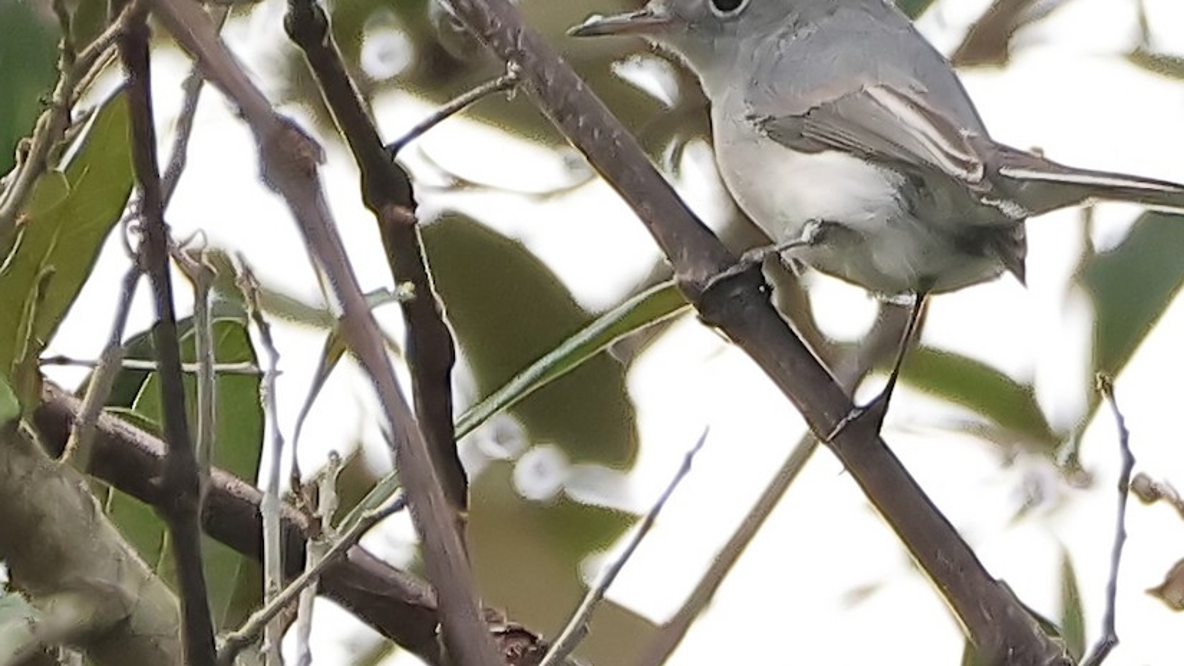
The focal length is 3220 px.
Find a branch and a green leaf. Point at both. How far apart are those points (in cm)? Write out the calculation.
Branch: pixel (721, 296), depth ≈ 43.3 cm
Green leaf: pixel (554, 368), depth ≈ 41.3 cm
Difference across the image ≈ 2.2 cm
Depth difference = 43.3 − 41.3 = 2.0 cm
Total distance = √(difference across the image² + depth difference²) = √(2.2² + 2.0²) = 3.0 cm
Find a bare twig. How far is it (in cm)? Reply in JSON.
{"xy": [386, 214], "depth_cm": 40.1}
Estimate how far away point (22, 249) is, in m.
0.371
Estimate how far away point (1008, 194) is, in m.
0.561
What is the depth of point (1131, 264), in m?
0.534
